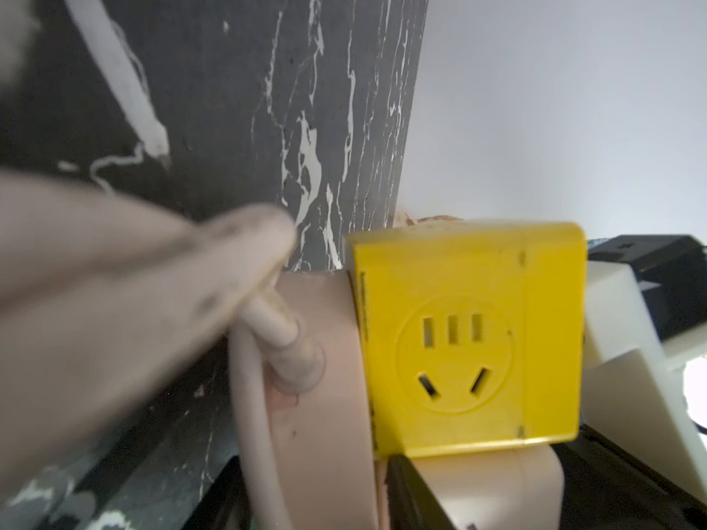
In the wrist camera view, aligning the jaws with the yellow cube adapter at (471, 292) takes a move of 4 centimetres to the right and 5 centimetres up.
